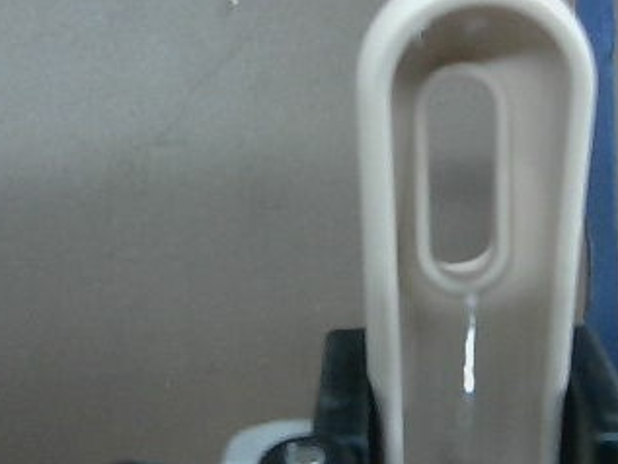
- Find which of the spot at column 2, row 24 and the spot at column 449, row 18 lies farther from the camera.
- the spot at column 2, row 24
